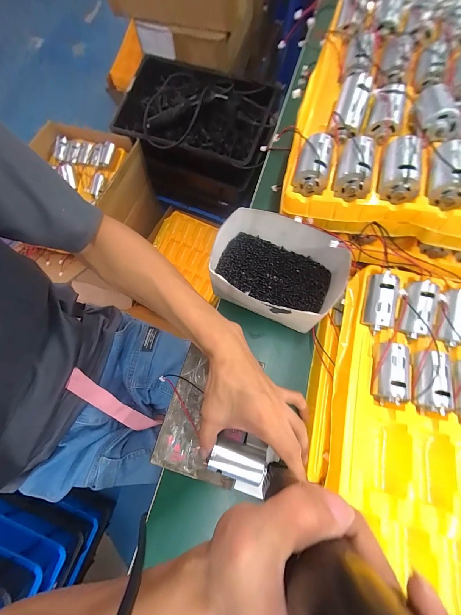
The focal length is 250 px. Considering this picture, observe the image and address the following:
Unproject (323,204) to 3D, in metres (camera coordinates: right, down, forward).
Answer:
(0.096, -0.105, 0.269)

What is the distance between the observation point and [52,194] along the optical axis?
0.238 metres

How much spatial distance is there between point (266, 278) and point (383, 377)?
18.3cm

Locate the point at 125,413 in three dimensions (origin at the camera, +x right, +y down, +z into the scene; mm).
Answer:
(-165, 167, 382)

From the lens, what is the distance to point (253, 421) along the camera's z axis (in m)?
0.228

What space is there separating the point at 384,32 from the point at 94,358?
581mm

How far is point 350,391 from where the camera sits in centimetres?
26.6

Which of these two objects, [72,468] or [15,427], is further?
[72,468]

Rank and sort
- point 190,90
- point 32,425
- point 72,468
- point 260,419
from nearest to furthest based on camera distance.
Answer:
point 260,419 < point 32,425 < point 72,468 < point 190,90

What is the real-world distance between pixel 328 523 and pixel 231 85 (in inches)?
36.43

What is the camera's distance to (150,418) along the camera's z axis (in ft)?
1.324

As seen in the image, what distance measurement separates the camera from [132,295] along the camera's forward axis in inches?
11.93

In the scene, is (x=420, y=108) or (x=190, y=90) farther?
(x=190, y=90)

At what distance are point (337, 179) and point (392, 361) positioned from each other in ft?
0.633

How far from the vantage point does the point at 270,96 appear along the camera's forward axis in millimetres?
731

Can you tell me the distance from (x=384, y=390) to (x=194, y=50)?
992mm

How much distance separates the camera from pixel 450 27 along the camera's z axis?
31.4 centimetres

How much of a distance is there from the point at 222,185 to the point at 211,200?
0.091m

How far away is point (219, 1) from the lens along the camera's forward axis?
627mm

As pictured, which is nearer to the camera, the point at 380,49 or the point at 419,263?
the point at 419,263

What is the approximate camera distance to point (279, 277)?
0.352 metres

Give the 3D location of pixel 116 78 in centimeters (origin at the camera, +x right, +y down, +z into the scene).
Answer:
(-49.5, -98.7, 116.3)

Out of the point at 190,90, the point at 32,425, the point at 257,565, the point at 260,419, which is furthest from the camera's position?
the point at 190,90
